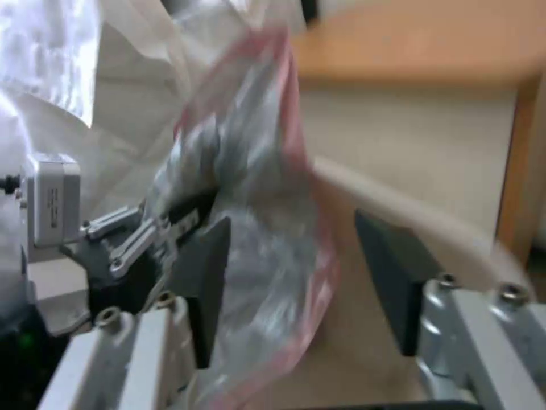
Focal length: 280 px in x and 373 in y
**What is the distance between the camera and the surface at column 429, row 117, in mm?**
Approximately 295 mm.

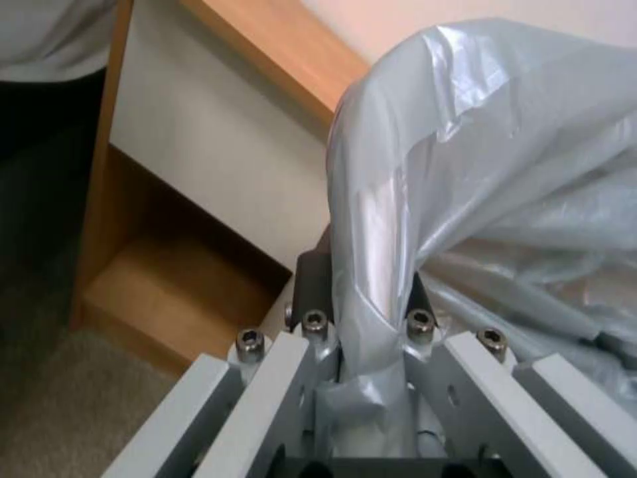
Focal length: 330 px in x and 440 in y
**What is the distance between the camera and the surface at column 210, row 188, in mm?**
Approximately 370 mm.

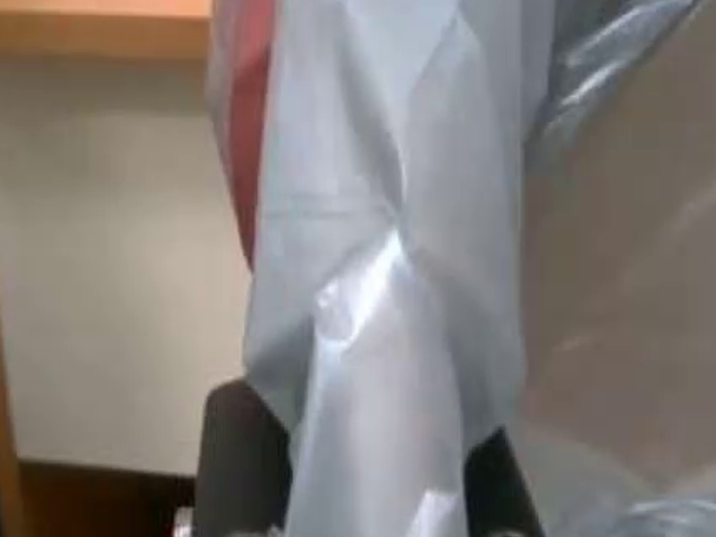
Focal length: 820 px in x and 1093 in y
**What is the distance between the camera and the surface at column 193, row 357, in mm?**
Approximately 349 mm.

